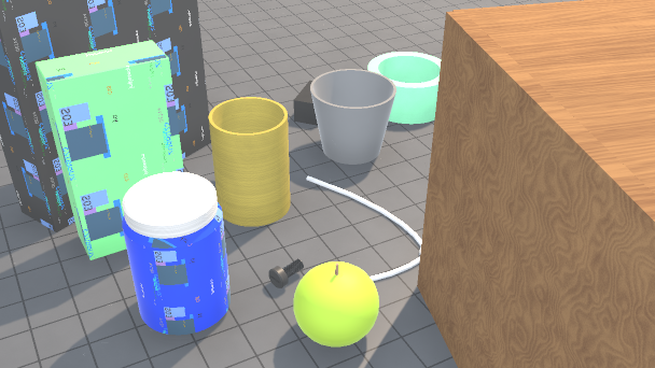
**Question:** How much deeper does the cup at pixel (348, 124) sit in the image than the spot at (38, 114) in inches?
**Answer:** 4.7

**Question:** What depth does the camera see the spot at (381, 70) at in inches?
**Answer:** 35.0

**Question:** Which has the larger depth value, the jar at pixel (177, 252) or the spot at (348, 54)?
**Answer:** spot at (348, 54)

